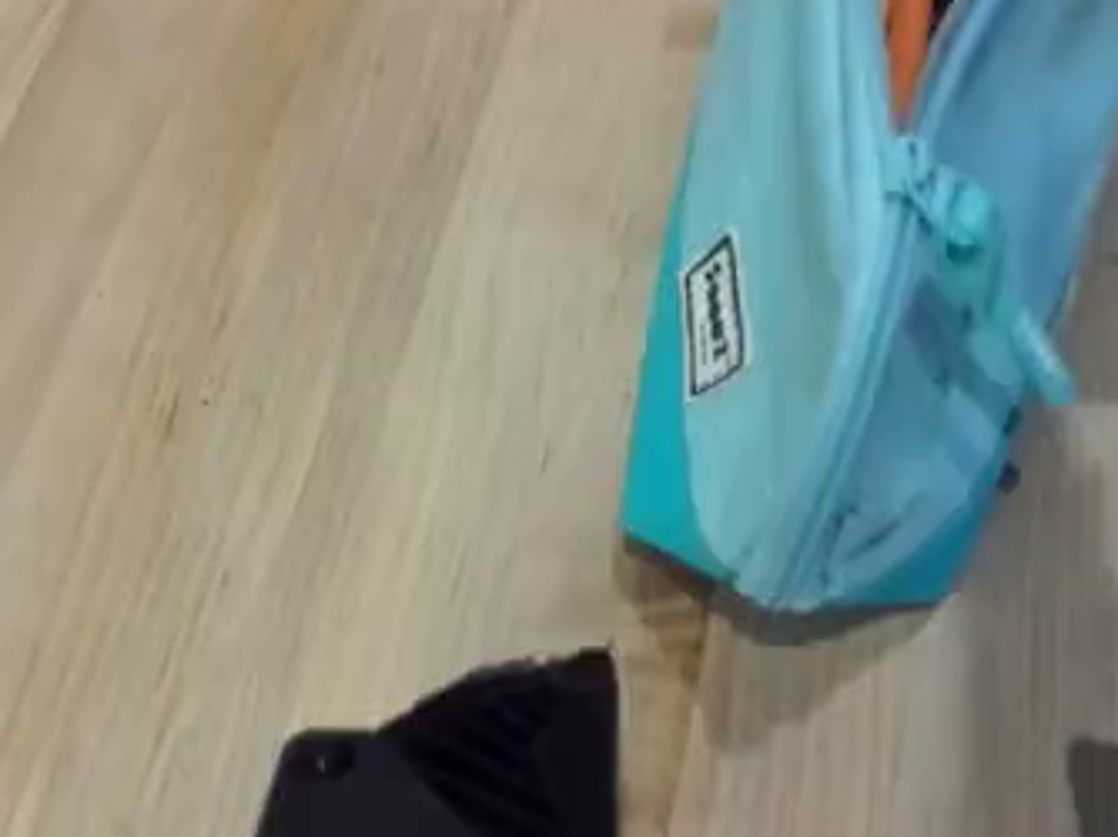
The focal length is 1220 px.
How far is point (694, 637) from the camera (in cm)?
28.0
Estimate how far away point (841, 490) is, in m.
0.204
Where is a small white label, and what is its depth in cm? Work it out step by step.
Pixel: (707, 313)
Edges: (712, 246), (717, 387)
Apparent size = √((717 - 712)² + (387 - 246)²) = 141 px
True size ≈ 2.6 cm
Depth = focal length · true size / apparent size = 1220 · 2.6 / 141 = 22.5 cm
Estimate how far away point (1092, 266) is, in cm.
30.9
